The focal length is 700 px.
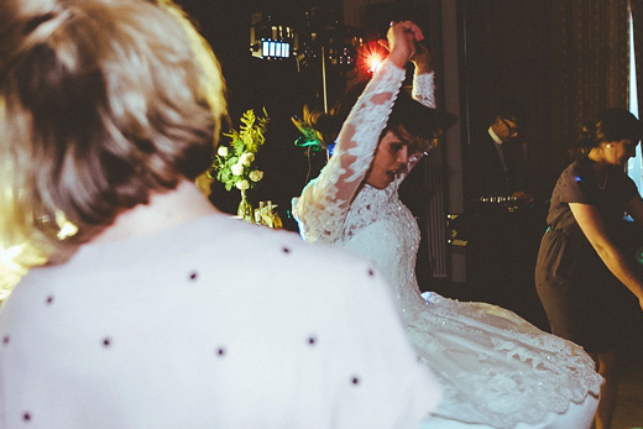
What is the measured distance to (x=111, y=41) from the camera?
2.36 feet

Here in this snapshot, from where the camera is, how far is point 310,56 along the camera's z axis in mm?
5301

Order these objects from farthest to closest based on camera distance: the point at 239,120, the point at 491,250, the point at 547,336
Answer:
the point at 491,250 > the point at 239,120 > the point at 547,336

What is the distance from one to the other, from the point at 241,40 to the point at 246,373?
167 inches

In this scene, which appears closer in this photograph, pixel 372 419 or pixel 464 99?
pixel 372 419

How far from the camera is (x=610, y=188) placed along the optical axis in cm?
313

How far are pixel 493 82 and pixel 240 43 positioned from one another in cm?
454

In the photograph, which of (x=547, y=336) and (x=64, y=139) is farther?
(x=547, y=336)

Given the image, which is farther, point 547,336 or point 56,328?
point 547,336

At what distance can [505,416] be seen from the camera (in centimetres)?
168

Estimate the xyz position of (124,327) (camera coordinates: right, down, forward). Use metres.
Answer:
(-0.20, 0.11, 0.74)

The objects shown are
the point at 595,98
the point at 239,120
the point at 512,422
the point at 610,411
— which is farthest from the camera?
the point at 595,98

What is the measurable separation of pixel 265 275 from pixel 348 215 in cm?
147

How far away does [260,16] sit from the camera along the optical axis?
472 cm

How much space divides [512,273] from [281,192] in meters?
1.91

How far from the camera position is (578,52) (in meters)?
7.86

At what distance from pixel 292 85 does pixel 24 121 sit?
4.69 meters

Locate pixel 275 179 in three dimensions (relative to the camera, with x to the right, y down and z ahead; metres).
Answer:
(-0.33, -0.26, 5.15)

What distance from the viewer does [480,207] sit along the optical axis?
6033 mm

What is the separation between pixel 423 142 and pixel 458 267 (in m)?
6.02

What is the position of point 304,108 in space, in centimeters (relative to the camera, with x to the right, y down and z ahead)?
(-12, -80, 522)

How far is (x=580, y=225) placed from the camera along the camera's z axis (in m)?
3.08

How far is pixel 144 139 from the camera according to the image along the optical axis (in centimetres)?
74
